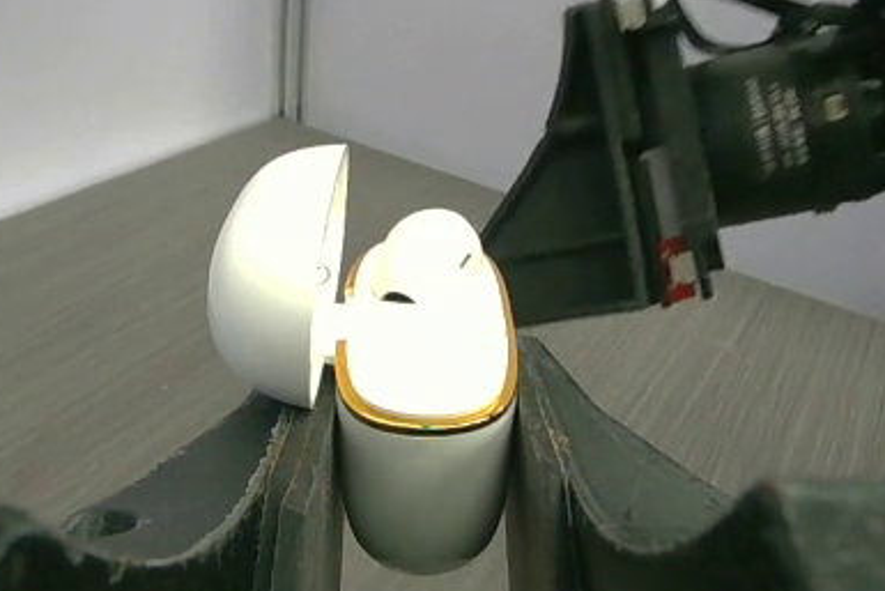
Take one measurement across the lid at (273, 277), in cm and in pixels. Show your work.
Actual size ≈ 3.1 cm
Edge pixels: (263, 393), (285, 155)
Size in pixels = sqrt((285 - 263)^2 + (393 - 155)^2) = 239 px
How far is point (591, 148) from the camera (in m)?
0.293
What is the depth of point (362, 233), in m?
0.783
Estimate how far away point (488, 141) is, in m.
0.924
